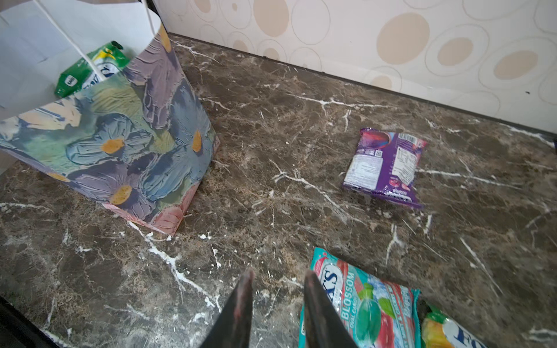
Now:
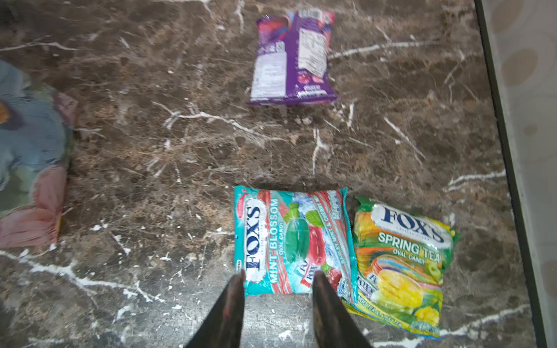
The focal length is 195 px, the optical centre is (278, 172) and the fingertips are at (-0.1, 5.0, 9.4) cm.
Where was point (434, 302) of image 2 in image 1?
out of view
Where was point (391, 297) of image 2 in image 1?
out of view
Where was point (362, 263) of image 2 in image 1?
out of view
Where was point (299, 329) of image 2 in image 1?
out of view
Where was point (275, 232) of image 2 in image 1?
[349, 304]
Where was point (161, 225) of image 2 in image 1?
[249, 255]
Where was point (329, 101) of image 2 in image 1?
[411, 206]
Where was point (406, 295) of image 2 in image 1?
out of view
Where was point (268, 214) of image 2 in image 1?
[344, 284]
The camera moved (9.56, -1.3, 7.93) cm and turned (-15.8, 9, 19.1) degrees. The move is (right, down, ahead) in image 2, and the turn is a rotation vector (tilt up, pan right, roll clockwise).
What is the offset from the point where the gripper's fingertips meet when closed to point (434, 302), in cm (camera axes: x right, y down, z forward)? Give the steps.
Match in image 1: out of view, so can't triangulate
Estimated depth ≈ 22.4 cm
Right of the camera ≈ 18.0 cm
Down from the camera ≈ 14.1 cm
Offset = (right, down, depth) - fingertips = (18.0, 14.1, 22.4) - (-0.1, 5.0, 9.4) = (18.1, 9.1, 13.0) cm
Between the fingers? no
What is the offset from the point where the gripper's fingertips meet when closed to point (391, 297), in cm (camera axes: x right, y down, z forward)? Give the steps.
Match in image 1: out of view, so can't triangulate
Estimated depth ≈ 22.5 cm
Right of the camera ≈ 13.1 cm
Down from the camera ≈ 13.6 cm
Offset = (right, down, depth) - fingertips = (13.1, 13.6, 22.5) - (-0.1, 5.0, 9.4) = (13.2, 8.6, 13.1) cm
Between the fingers? no
